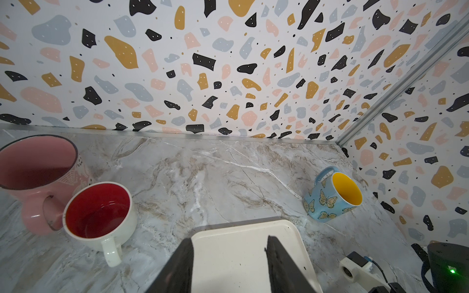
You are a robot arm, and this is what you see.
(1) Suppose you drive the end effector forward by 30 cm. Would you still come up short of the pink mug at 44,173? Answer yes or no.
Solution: no
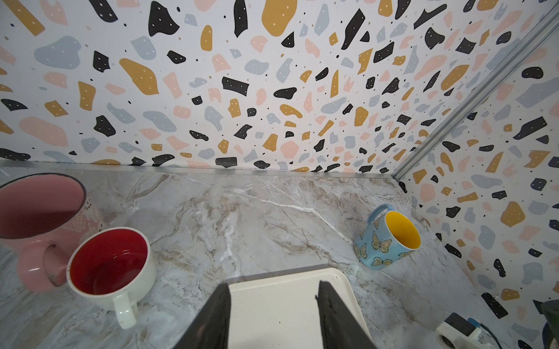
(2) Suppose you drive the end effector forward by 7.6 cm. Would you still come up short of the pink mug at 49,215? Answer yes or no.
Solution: yes
